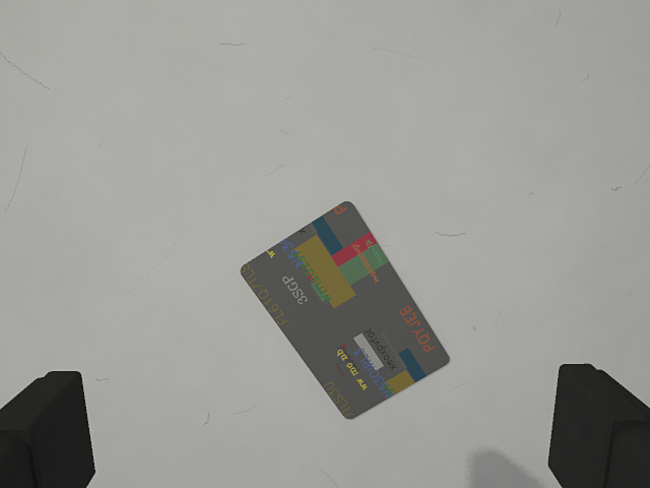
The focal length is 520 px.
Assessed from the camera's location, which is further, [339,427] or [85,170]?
[339,427]

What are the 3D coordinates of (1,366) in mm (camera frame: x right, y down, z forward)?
(-136, 52, 218)

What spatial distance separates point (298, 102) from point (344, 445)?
153 mm

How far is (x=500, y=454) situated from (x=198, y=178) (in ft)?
0.607

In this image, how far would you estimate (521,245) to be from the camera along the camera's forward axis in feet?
0.706

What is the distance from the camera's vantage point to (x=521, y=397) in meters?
0.234

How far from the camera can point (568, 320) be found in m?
0.225

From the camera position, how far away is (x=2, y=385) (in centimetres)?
22.1

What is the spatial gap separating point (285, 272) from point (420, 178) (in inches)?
2.62

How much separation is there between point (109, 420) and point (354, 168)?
15.3 cm

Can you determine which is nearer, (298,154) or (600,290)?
(298,154)

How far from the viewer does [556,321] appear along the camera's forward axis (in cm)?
22.5

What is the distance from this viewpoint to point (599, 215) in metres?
0.213

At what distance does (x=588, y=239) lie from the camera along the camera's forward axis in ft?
0.708

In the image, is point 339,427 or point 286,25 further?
point 339,427

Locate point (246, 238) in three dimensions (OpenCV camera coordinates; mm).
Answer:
(-32, -2, 209)

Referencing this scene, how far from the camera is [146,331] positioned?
0.713 feet
